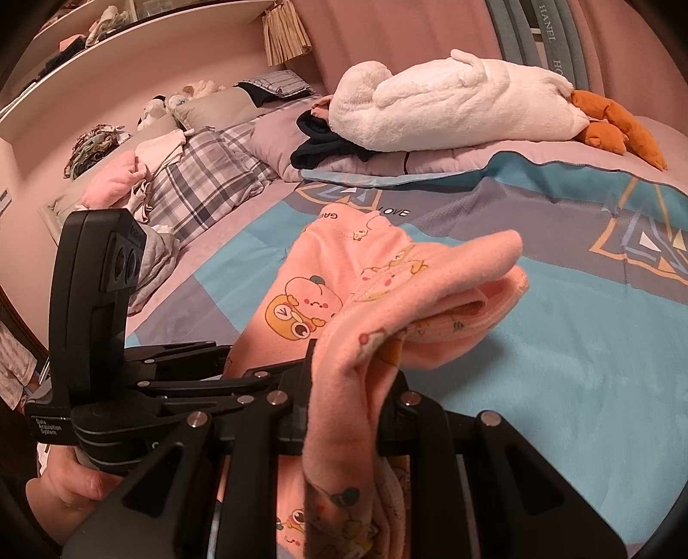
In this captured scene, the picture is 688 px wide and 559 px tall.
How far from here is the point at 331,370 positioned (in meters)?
0.073

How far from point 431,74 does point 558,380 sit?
0.486 meters

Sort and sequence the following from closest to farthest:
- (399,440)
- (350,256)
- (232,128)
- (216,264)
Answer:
(399,440) < (350,256) < (216,264) < (232,128)

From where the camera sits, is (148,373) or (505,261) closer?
(505,261)

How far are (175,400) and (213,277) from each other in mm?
386

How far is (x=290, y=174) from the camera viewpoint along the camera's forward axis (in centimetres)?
73.8

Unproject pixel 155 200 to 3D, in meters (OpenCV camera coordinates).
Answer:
(-0.568, -0.243, 0.617)

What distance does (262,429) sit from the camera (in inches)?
2.44

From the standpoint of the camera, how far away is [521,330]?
7.43 inches

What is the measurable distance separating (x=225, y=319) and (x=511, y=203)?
0.447 metres

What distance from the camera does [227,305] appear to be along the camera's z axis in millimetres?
354

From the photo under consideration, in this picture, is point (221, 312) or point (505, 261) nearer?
point (505, 261)

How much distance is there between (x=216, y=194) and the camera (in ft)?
2.297

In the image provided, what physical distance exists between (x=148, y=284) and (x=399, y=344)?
62.7 centimetres

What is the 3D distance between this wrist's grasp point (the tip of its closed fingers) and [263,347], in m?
0.056

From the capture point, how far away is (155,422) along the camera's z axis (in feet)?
0.205

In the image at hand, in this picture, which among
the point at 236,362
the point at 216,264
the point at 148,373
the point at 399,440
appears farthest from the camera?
the point at 216,264

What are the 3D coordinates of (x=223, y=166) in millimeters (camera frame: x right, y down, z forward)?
(-391, -370, 731)

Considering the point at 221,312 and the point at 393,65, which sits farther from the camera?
the point at 393,65

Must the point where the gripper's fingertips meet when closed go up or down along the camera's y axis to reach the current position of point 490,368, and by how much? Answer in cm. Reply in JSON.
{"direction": "down", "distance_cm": 3.2}

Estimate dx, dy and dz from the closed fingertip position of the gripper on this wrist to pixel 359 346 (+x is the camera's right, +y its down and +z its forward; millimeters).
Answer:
(3, -18, -55)

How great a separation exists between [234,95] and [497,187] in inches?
48.11

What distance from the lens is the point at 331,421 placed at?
0.065 metres

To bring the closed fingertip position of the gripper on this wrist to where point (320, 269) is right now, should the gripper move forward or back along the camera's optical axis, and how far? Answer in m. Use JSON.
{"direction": "forward", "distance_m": 0.057}

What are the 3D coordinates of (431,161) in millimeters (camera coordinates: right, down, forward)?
(165, -228, 450)

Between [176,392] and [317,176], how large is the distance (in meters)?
0.605

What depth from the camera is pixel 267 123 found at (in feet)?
2.490
